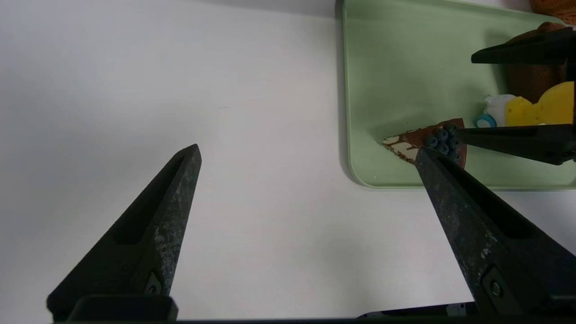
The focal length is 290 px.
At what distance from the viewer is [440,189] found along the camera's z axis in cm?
9.9

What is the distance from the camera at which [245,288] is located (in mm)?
310

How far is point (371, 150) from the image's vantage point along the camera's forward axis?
1.188ft

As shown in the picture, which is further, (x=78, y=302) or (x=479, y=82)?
(x=479, y=82)

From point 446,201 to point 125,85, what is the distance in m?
0.33

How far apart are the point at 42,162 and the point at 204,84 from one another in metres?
0.18

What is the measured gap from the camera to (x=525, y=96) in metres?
0.39

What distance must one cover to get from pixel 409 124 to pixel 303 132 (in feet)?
0.47

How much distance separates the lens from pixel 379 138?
367mm

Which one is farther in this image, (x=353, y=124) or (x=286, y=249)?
(x=353, y=124)

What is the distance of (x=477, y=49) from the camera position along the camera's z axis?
16.58 inches

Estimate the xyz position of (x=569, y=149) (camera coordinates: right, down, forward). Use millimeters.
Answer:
(193, -10, 197)

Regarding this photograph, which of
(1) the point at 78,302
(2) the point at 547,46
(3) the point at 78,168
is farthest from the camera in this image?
(3) the point at 78,168

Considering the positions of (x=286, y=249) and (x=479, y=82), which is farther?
(x=479, y=82)

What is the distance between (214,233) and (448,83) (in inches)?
14.45

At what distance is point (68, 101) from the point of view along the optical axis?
0.990 feet

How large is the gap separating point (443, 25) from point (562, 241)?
13.72 inches

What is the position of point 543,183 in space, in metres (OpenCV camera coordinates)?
(0.367, 0.028, 0.410)

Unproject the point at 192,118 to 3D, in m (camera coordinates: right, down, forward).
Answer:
(-0.106, -0.051, 0.326)

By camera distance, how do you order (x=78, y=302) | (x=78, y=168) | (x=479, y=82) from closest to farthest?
(x=78, y=302)
(x=78, y=168)
(x=479, y=82)

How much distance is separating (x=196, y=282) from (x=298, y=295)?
4.34 inches

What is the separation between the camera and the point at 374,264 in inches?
13.49

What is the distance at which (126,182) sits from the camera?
30.2 cm
